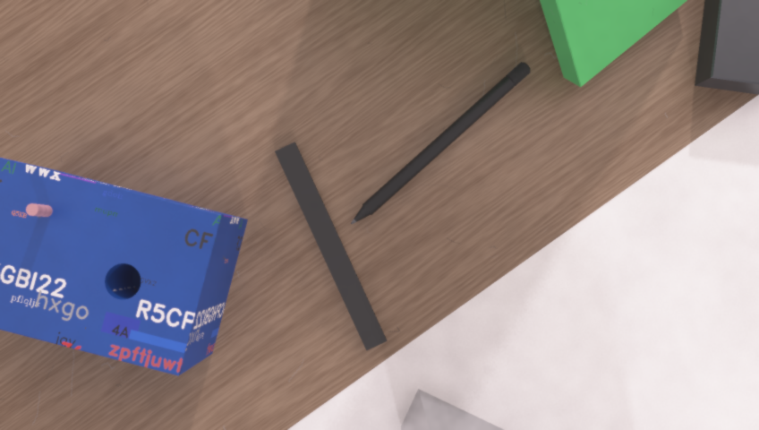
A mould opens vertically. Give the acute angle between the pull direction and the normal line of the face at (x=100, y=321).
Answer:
0 deg
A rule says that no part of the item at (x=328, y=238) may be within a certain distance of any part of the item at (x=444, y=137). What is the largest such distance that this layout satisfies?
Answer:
9 millimeters
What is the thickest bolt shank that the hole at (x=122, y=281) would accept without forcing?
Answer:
17 millimeters
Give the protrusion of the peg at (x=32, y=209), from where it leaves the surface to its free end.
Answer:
12 millimeters
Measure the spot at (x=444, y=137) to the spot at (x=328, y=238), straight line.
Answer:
84 millimeters
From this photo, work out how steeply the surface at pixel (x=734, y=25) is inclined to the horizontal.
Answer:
0 deg
